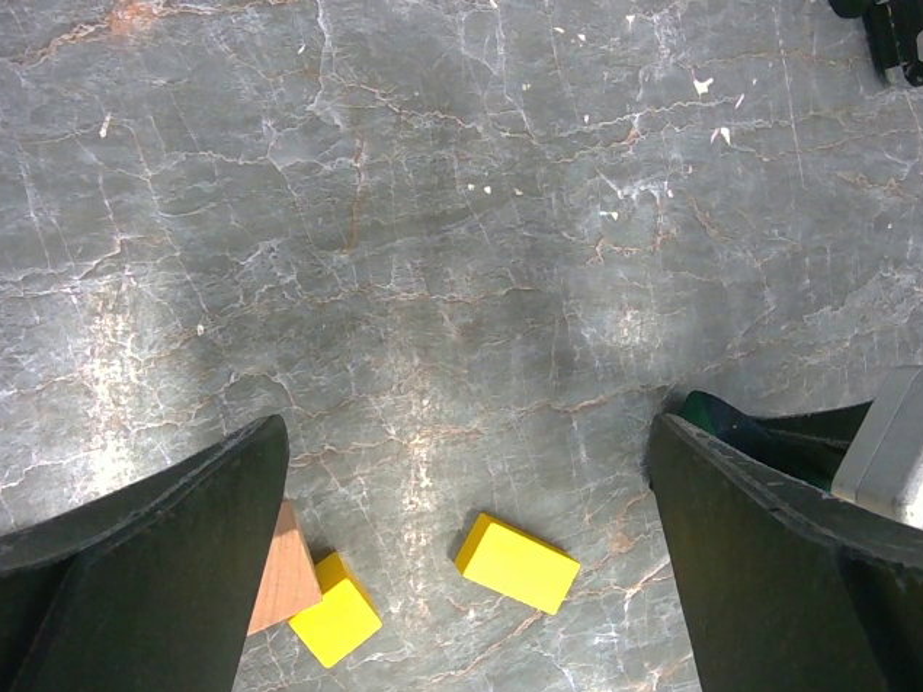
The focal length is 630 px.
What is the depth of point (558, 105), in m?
0.262
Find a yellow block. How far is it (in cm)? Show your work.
Position in the image: (522, 567)
Edges: (502, 594), (530, 536)
Size in the image = sqrt((530 - 502)^2 + (594 - 536)^2) = 64 px
Actual size: about 2.7 cm
Distance from the camera = focal length * actual size / size in the image = 630 * 2.7 / 64 = 26.6 cm
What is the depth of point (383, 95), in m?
0.235
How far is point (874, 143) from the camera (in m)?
0.329
